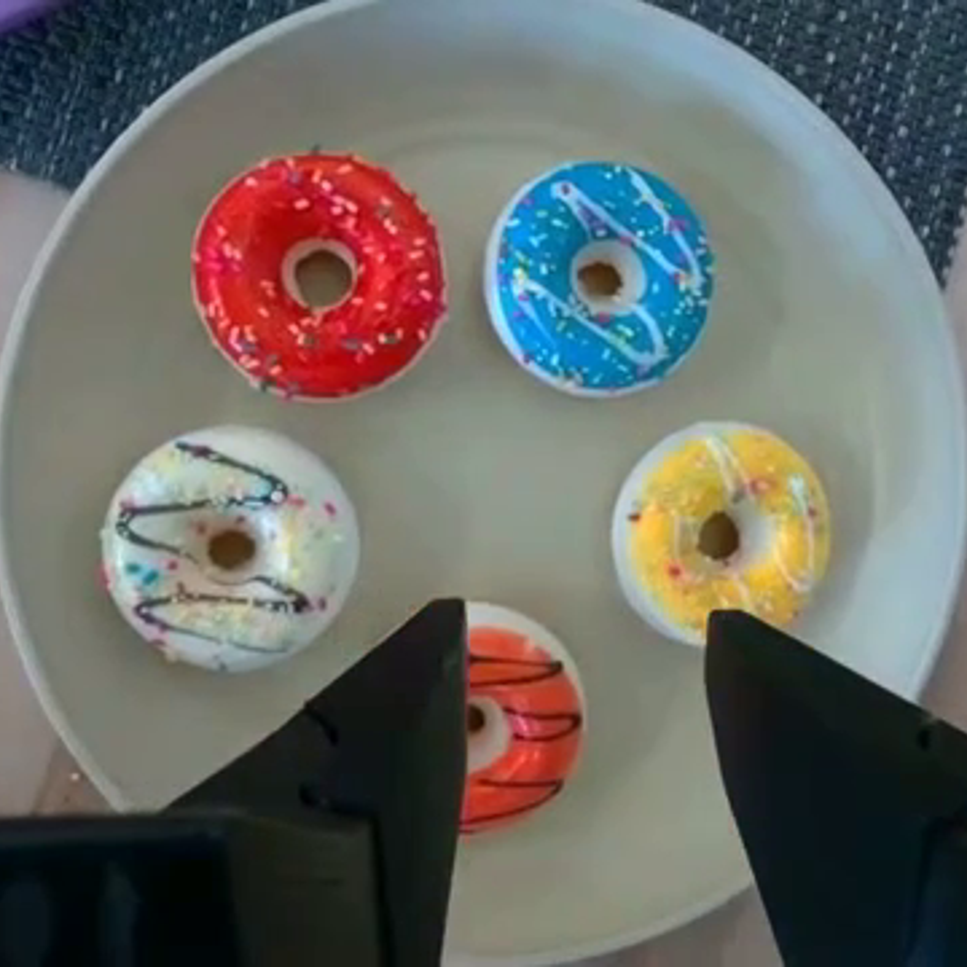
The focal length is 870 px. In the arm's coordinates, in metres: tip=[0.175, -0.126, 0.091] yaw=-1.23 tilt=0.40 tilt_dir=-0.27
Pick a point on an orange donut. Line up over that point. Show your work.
Orange donut: at (522, 680)
Spot straight below the gripper: (477, 572)
Offset right in the picture ~ 0.006 m
Offset up in the picture ~ -0.020 m
Picture right, in the arm's axes = (cos(yaw), sin(yaw)) = (cos(-1.23), sin(-1.23)) = (0.334, -0.942)
Picture up, in the arm's axes = (-sin(yaw), cos(yaw)) = (0.942, 0.334)
Move = offset right * picture right + offset up * picture up = 0.006 * (0.334, -0.942) + (-0.020) * (0.942, 0.334) = (-0.017, -0.012) m
Target = tip + move = (0.175, -0.126) + (-0.017, -0.012) = (0.158, -0.138) m
Length of the move = sqrt((-0.017)**2 + (-0.012)**2) = 0.021 m
Already lined up (within 0.02 m)? 0.021 >= 0.02, so no
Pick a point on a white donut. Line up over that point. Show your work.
White donut: at (229, 535)
Spot straight below the gripper: (477, 572)
Offset right in the picture ~ -0.050 m
Offset up in the picture ~ 0.010 m
Picture right, in the arm's axes = (cos(yaw), sin(yaw)) = (cos(-1.23), sin(-1.23)) = (0.334, -0.942)
Picture up, in the arm's axes = (-sin(yaw), cos(yaw)) = (0.942, 0.334)
Move = offset right * picture right + offset up * picture up = -0.050 * (0.334, -0.942) + 0.010 * (0.942, 0.334) = (-0.007, 0.050) m
Target = tip + move = (0.175, -0.126) + (-0.007, 0.050) = (0.168, -0.076) m
Length of the move = sqrt((-0.007)**2 + 0.050**2) = 0.050 m
Already lined up (within 0.02 m)? 0.050 >= 0.02, so no
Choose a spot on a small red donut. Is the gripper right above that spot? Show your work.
Small red donut: at (312, 202)
Spot straight below the gripper: (477, 572)
Offset right in the picture ~ -0.034 m
Offset up in the picture ~ 0.075 m
Picture right, in the arm's axes = (cos(yaw), sin(yaw)) = (cos(-1.23), sin(-1.23)) = (0.334, -0.942)
Picture up, in the arm's axes = (-sin(yaw), cos(yaw)) = (0.942, 0.334)
Move = offset right * picture right + offset up * picture up = -0.034 * (0.334, -0.942) + 0.075 * (0.942, 0.334) = (0.059, 0.057) m
Target = tip + move = (0.175, -0.126) + (0.059, 0.057) = (0.234, -0.069) m
Length of the move = sqrt(0.059**2 + 0.057**2) = 0.082 m
Lined up (within 0.02 m)? 0.082 >= 0.02, so no
